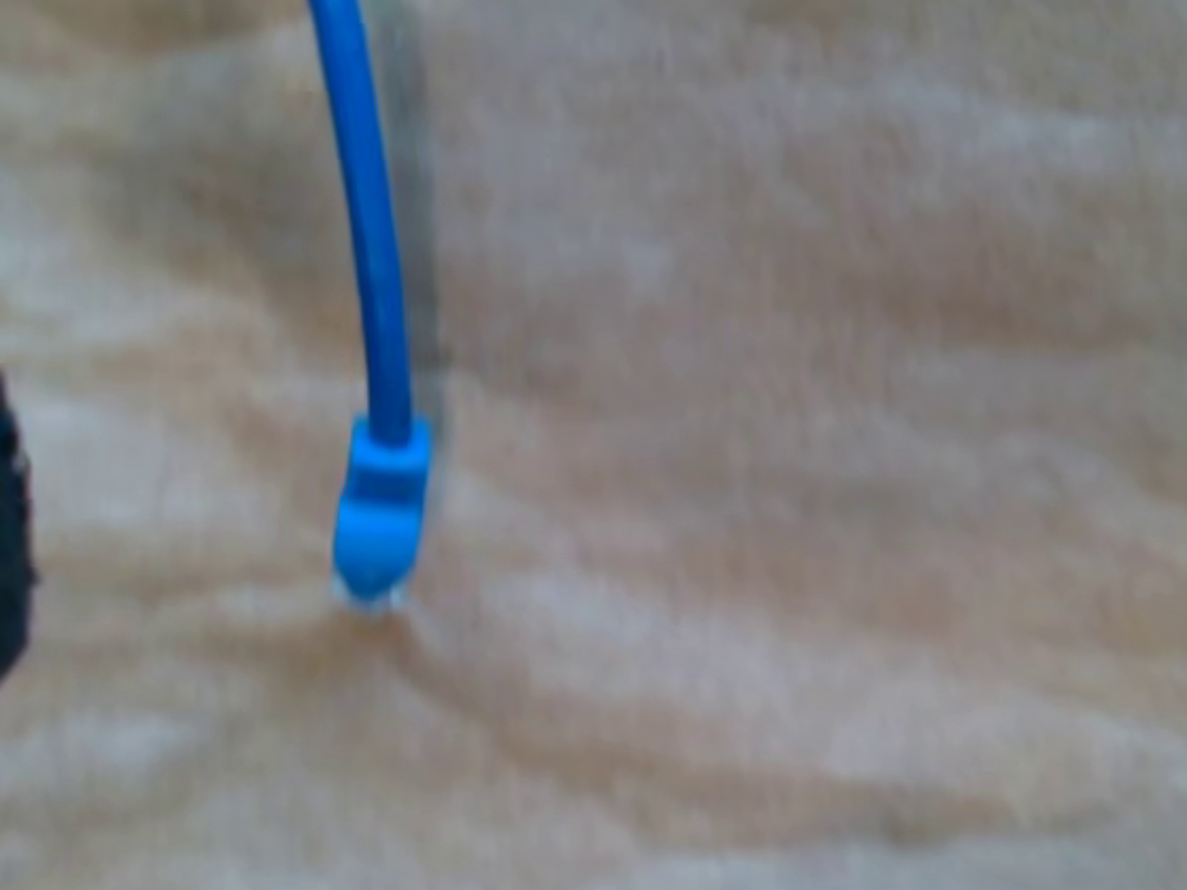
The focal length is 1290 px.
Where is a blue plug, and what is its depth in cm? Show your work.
Pixel: (379, 519)
Edges: (338, 506), (422, 518)
Size in pixels = sqrt((422 - 338)^2 + (518 - 506)^2) = 85 px
True size ≈ 1.3 cm
Depth = focal length * true size / size in pixels = 1290 * 1.3 / 85 = 19.7 cm
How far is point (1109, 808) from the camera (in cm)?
22.9
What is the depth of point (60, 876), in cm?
23.0
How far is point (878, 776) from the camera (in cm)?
22.8
